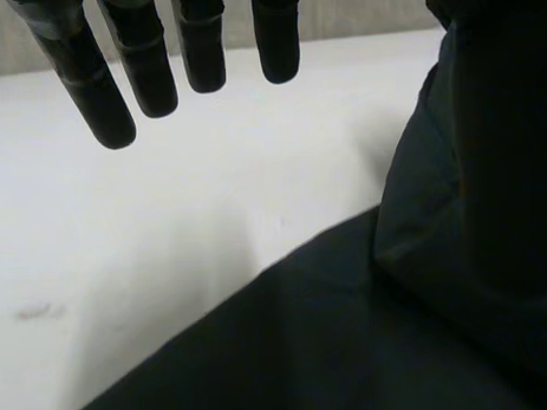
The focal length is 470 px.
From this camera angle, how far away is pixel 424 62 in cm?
64.5

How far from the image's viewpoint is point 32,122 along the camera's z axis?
56.6 centimetres

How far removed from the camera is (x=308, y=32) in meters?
0.766

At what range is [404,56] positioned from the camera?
673 millimetres

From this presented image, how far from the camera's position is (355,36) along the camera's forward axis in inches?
30.66

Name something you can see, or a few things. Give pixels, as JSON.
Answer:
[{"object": "cloth", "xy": [378, 385]}]

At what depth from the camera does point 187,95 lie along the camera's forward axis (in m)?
0.611
